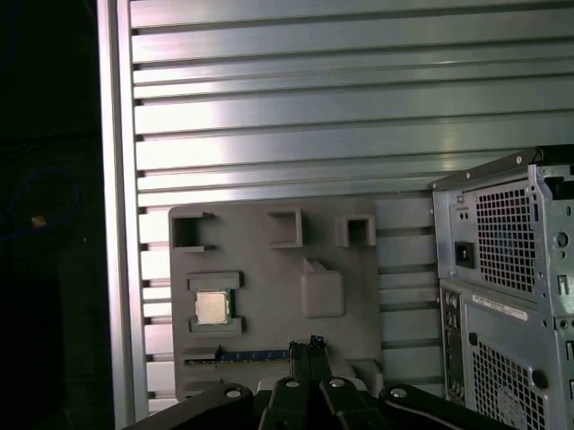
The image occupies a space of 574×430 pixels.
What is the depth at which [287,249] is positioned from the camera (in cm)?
37.5

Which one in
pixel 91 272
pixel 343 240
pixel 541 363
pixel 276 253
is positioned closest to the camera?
pixel 541 363

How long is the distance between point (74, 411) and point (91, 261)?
52.5 cm

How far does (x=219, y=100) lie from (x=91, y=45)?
3.909 ft

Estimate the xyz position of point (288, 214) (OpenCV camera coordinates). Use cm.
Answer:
(0.1, -0.5, 36.4)

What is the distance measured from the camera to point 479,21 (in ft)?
1.268

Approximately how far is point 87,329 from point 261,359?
113.1cm

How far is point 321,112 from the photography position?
0.386 meters

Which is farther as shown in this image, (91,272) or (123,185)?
(91,272)

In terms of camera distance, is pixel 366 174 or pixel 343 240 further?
pixel 366 174

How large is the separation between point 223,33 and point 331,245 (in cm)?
26.2

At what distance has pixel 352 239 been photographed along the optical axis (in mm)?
364

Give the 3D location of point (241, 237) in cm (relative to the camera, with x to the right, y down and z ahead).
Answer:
(-4.8, 2.0, 37.6)

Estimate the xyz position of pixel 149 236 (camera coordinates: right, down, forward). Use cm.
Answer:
(-15.0, 1.8, 38.5)

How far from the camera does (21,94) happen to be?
126.5 cm

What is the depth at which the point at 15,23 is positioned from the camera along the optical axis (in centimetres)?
127.9

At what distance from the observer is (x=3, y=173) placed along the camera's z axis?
1.249 m

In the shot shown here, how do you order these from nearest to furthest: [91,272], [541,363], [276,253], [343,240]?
1. [541,363]
2. [343,240]
3. [276,253]
4. [91,272]

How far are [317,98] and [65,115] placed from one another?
122.9cm

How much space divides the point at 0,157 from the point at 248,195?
131.0cm

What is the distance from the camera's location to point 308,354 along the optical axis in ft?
0.499

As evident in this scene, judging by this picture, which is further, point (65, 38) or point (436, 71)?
point (65, 38)

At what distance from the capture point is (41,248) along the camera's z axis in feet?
4.067
